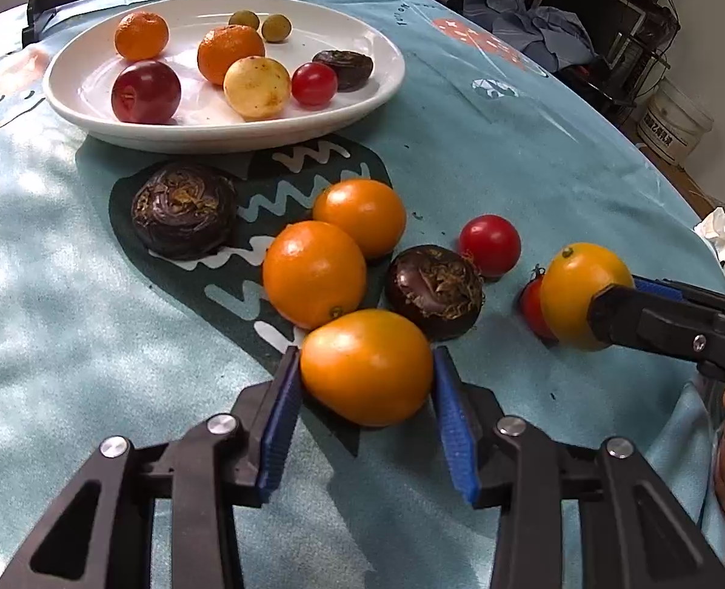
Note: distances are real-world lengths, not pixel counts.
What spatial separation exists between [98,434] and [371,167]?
18.5cm

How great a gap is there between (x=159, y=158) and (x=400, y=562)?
210mm

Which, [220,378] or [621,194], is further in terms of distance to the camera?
[621,194]

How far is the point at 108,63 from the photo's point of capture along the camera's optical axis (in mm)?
195

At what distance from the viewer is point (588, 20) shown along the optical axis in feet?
3.042

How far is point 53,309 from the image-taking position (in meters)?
0.114

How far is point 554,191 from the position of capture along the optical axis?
239 mm

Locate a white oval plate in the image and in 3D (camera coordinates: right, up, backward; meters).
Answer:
[365, 102], at (0.002, 0.098, -0.174)

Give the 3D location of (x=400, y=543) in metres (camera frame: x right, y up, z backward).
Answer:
(0.013, -0.085, -0.105)

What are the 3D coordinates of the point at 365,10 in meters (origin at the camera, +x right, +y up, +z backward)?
(0.004, 0.355, -0.370)

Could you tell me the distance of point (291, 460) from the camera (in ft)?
0.372

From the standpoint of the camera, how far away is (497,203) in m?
0.210

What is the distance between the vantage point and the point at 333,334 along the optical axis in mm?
110

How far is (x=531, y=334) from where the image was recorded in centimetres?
16.5

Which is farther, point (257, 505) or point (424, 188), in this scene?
point (424, 188)

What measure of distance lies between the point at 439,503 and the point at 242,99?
206 millimetres

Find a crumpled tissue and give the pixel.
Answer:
(720, 239)

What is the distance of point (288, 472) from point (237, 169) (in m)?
0.143

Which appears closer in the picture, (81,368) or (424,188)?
(81,368)

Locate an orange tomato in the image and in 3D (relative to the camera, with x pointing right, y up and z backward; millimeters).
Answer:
(365, 365), at (1, -20, -104)
